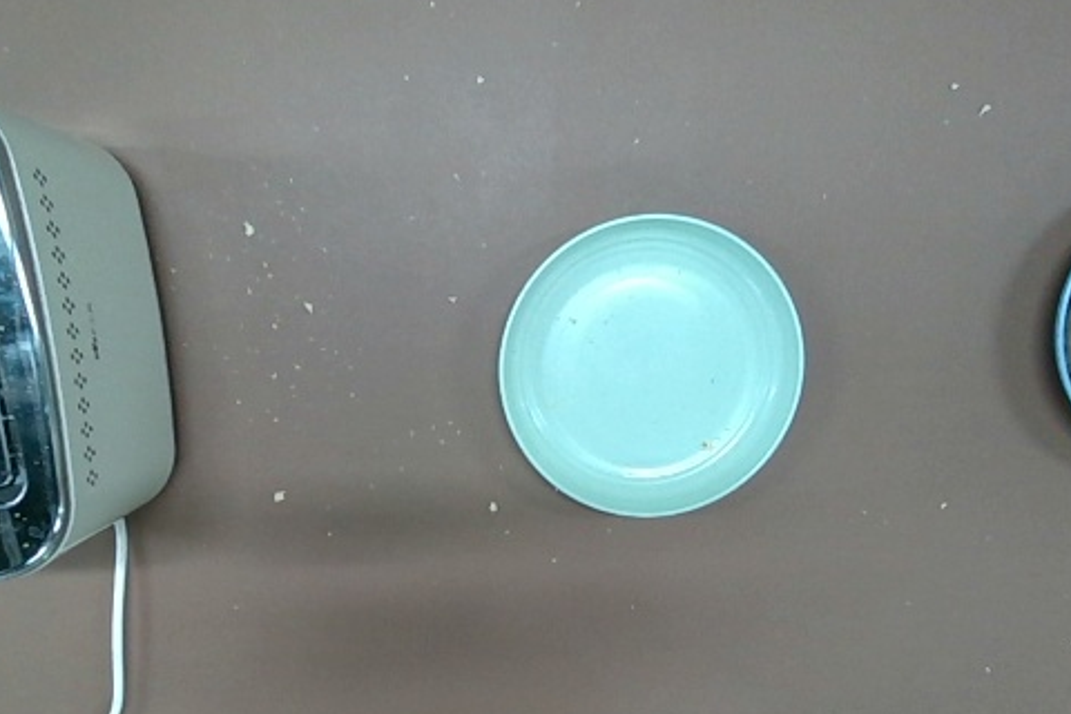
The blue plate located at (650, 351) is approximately 19.6 cm in width.
